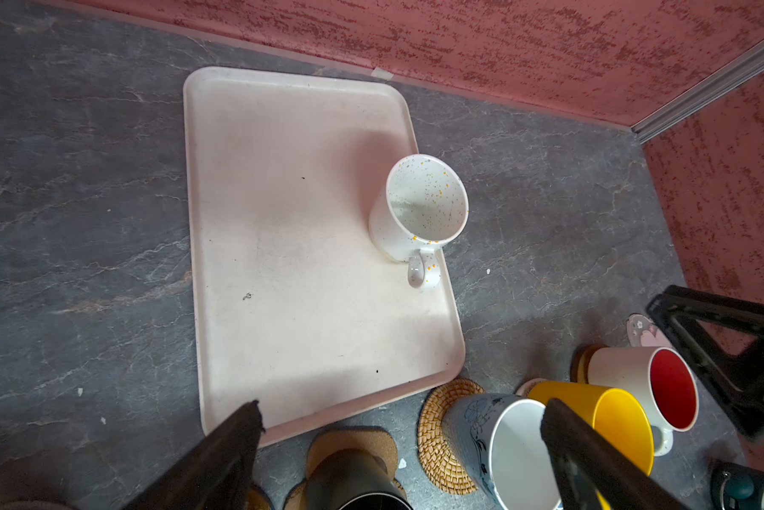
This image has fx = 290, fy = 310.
What forward advance puts the fingertips level with the red-lined cup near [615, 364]? Reply in plain English.

The gripper's remaining advance to be level with the red-lined cup is 20.2 centimetres.

How far is the speckled mug near [419, 211] from the end effector fingertips? Reply in plain English.

The separation between the fingertips and the speckled mug near [419, 211] measures 28.2 centimetres.

Check: the red-lined cup lies to the left of the end effector? Write 1 for yes and 0 for no.

0

